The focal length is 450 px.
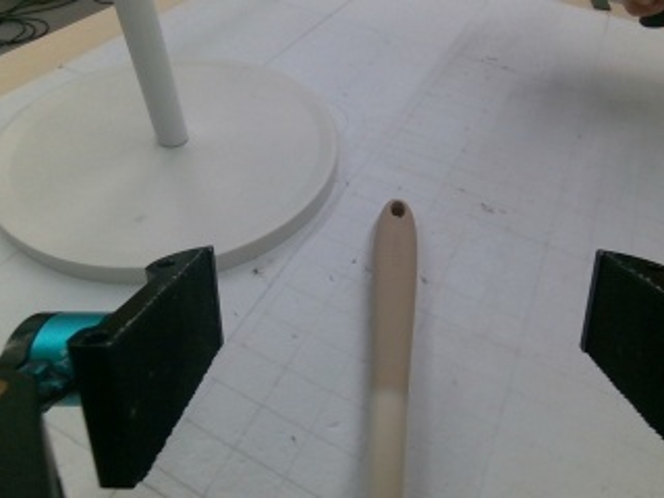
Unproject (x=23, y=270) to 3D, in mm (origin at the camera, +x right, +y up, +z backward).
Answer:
(-155, -11, -235)

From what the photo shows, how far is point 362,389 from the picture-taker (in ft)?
0.66

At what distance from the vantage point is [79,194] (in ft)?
0.84

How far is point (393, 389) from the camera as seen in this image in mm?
185

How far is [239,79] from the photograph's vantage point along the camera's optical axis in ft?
1.12

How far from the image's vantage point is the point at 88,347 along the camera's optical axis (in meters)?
0.06

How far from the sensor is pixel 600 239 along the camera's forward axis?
0.875ft

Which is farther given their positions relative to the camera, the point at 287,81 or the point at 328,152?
the point at 287,81

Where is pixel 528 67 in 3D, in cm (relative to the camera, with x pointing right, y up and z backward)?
(18.0, 16.7, -40.2)

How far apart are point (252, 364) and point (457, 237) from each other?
0.450 ft

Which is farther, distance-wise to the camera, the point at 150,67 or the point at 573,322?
the point at 150,67

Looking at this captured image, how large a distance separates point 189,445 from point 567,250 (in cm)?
22.5

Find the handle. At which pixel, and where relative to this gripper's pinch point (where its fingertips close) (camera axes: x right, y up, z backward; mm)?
(395, 281), offset (15, -8, -108)

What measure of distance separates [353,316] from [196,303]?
5.60 inches

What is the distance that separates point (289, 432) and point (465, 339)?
9.5cm

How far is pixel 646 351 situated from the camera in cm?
7.7

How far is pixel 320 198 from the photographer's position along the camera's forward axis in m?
0.27

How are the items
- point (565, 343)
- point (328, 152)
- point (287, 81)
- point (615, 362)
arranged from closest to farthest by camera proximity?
point (615, 362), point (565, 343), point (328, 152), point (287, 81)
